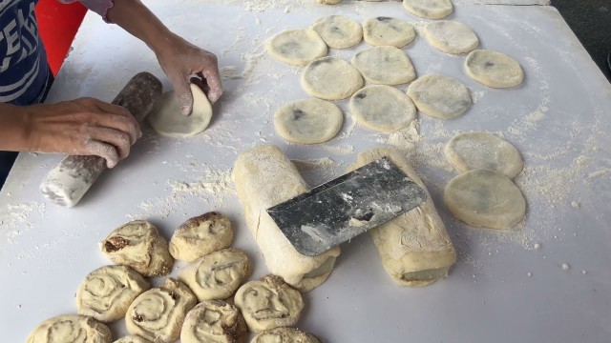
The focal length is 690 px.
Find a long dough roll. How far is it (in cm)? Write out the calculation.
Pixel: (264, 193)
Edges: (249, 150), (306, 291)
Apparent size = sqrt((306 - 249)^2 + (291 - 150)^2) = 152 px
Actual size: about 20.1 cm
Depth = focal length * actual size / apparent size = 690 * 20.1 / 152 = 91.2 cm
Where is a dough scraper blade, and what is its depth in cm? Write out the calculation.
Pixel: (347, 207)
Edges: (282, 230), (413, 182)
Apparent size = sqrt((413 - 282)^2 + (230 - 182)^2) = 140 px
Actual size: about 17.9 cm
Depth = focal length * actual size / apparent size = 690 * 17.9 / 140 = 88.2 cm
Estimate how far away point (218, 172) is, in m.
1.033
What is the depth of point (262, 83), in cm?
118.3
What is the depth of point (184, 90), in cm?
109.8
